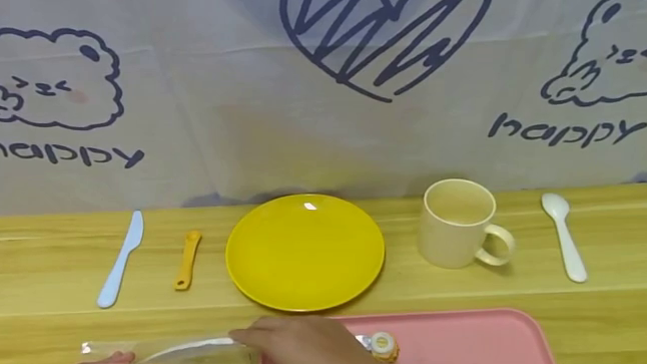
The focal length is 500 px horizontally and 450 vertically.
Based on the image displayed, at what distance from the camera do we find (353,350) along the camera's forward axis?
0.432 m

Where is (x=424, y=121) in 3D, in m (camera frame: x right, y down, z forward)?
(0.116, -0.076, 0.587)

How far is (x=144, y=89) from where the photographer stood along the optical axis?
0.548 metres

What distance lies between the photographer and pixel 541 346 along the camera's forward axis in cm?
53.2

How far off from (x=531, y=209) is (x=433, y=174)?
0.147 metres

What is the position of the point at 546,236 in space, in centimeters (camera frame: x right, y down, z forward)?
(28.9, 7.9, 66.2)

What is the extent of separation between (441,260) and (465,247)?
3.7 cm

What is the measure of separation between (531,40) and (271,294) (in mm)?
406

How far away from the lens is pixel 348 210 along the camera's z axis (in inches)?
24.89

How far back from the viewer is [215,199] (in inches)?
28.15

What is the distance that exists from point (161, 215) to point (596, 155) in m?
0.606

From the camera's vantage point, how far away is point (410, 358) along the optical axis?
21.15 inches

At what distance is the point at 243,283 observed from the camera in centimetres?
59.8

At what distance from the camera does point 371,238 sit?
0.627 metres

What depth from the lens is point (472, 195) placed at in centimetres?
58.6

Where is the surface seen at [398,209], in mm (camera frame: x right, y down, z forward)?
(103, 42, 698)

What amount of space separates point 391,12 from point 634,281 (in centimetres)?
45.8
